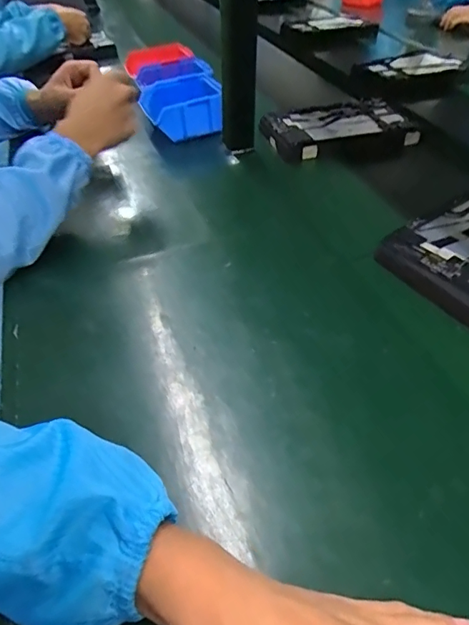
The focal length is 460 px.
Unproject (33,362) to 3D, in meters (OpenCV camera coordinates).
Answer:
(-0.197, 0.049, 0.454)

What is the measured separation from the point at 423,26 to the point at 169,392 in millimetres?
1512

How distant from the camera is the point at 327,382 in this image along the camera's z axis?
421 mm

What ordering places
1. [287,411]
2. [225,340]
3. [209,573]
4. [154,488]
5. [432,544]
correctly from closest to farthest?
[209,573]
[154,488]
[432,544]
[287,411]
[225,340]

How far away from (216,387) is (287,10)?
5.516ft

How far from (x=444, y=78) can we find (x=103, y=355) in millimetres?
993

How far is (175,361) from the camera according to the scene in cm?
45.1

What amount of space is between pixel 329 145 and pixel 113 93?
0.355 meters

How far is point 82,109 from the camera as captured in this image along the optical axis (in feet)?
2.011

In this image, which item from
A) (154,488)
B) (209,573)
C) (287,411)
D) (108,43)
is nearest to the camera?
(209,573)

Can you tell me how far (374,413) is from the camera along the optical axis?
39.8 centimetres

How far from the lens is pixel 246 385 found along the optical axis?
0.428 m

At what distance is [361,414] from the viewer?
39.8 cm

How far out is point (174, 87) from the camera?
2.782 ft

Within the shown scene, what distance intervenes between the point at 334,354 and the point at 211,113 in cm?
54.7

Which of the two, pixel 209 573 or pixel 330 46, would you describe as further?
pixel 330 46

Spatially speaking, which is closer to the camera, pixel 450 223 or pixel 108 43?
pixel 450 223

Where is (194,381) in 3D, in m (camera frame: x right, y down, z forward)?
(-0.037, 0.064, 0.431)

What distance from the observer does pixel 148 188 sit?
71.1 centimetres

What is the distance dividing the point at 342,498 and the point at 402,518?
0.142ft

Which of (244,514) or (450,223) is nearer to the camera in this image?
(244,514)

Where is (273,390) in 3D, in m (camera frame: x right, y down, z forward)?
(0.036, 0.071, 0.423)

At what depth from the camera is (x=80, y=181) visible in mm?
589
